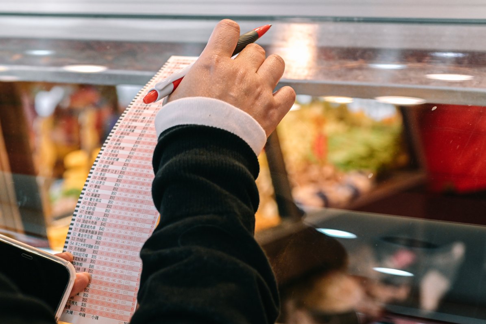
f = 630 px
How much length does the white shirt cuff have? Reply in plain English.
8.6 cm, roughly.

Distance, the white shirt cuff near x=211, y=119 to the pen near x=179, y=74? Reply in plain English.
Straight line: 7.7 cm.

